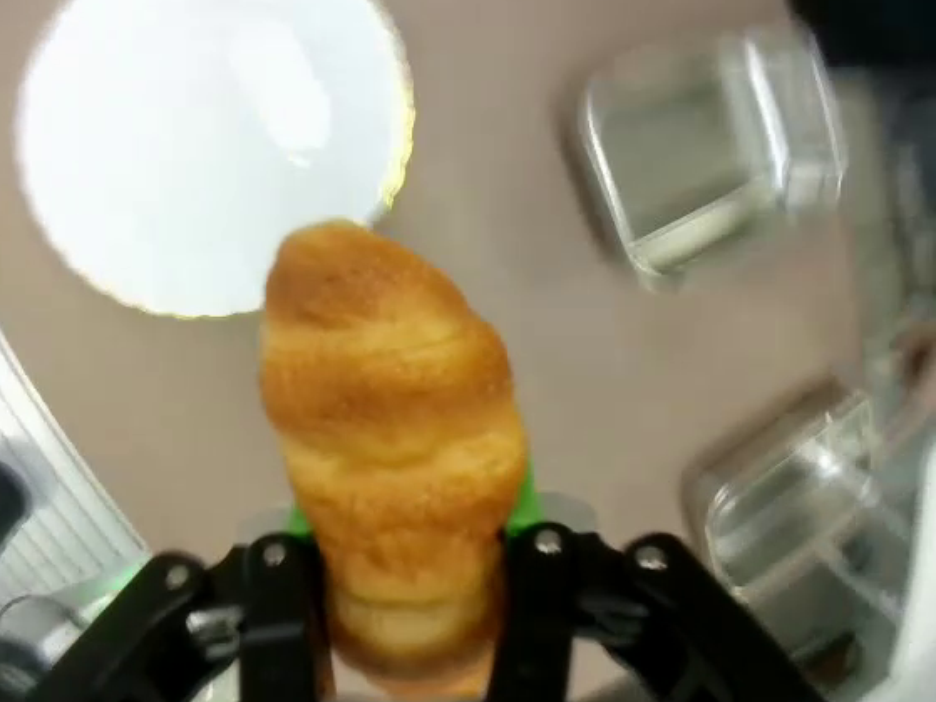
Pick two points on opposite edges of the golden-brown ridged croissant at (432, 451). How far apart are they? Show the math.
Real size ≈ 4.4 cm
Endpoints: (292, 487), (524, 429)
Size in pixels = √((524 - 292)² + (487 - 429)²) = 239 px
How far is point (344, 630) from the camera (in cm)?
10.5
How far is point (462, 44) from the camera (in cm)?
32.3
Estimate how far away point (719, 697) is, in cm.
6.7
